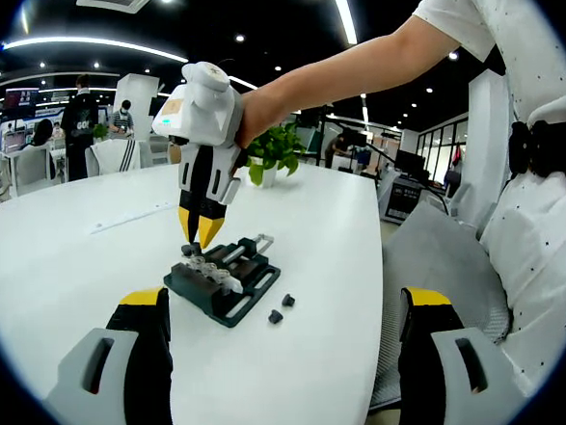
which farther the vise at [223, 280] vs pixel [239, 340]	vise at [223, 280]
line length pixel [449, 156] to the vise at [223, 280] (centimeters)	520.8
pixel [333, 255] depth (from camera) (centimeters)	43.0
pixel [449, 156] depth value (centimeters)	341.0
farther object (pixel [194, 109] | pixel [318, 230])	pixel [318, 230]
